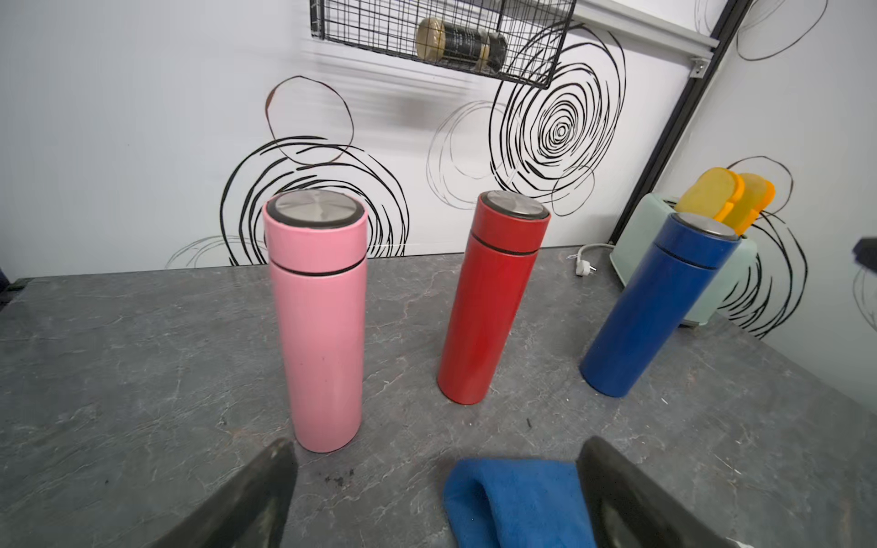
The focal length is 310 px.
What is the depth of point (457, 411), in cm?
35.2
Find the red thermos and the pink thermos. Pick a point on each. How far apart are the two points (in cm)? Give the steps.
Red thermos: at (489, 304), depth ≈ 28.3 cm
Pink thermos: at (322, 332), depth ≈ 21.4 cm
Gap across the image ≈ 12.9 cm
Depth gap = 28.3 − 21.4 = 6.9 cm
Total distance = √(gap across the image² + depth gap²) = √(12.9² + 6.9²) = 14.6 cm
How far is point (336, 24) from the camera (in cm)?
39.4
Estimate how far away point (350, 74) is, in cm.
44.7
